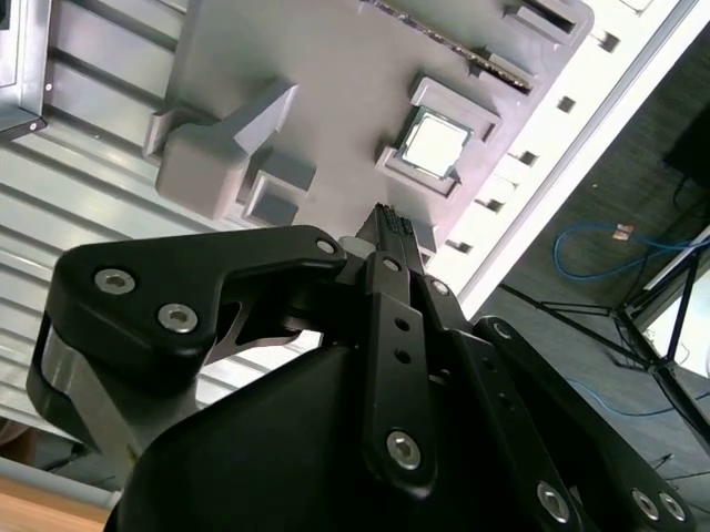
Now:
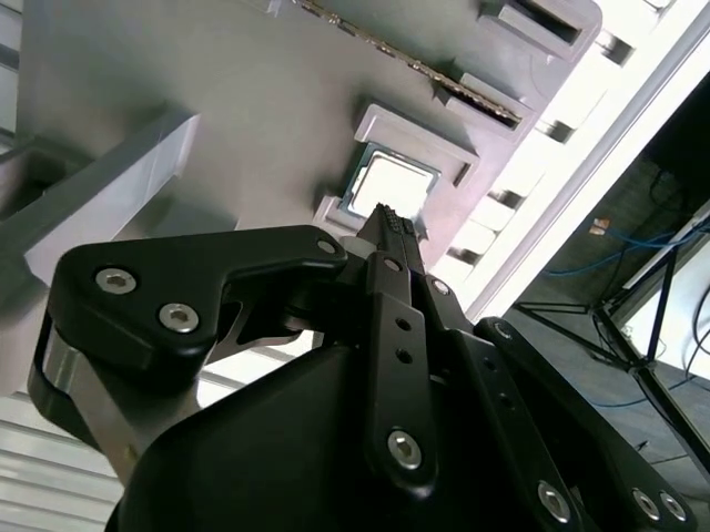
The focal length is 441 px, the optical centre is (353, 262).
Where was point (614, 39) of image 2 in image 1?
[606, 34]
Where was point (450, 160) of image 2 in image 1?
[481, 121]
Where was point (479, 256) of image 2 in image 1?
[501, 205]
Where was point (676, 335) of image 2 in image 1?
[699, 342]
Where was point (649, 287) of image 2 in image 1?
[670, 294]
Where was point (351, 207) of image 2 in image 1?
[404, 157]
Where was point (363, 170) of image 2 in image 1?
[415, 127]
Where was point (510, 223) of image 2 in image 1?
[526, 177]
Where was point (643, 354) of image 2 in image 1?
[664, 354]
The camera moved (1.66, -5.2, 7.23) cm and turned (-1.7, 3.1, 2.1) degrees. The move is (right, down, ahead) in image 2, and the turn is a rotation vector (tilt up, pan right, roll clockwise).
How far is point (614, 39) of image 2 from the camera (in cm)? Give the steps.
Match in image 1: (606, 34)
Lens distortion: small
Without the rotation = (606, 34) rotated by (1.7, -3.1, -2.1) degrees = (570, 15)
Shift in x = 570 - 614 = -44 px
Pixels from centre = 570 - 353 = 217 px
Depth = (focal length · move right - pixels from centre · move ahead) / shift = (441 · 1.66 - 217 · 7.23) / (-44) = (732.06 - 1568.91) / (-44) = -836.85 / (-44) = 19.0 cm
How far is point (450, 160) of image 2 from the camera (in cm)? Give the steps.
Match in image 1: (481, 121)
Lens distortion: small
Without the rotation = (481, 121) rotated by (1.7, -3.1, -2.1) degrees = (451, 104)
Shift in y = 104 - 160 = -56 px
Pixels from centre = 104 - 262 = -158 px
Depth = (focal length · move down - pixels from centre · move ahead) / shift = (441 · (-5.2) - (-158) · 7.23) / (-56) = (-2293.2 - (-1142.34)) / (-56) = -1150.86 / (-56) = 20.6 cm
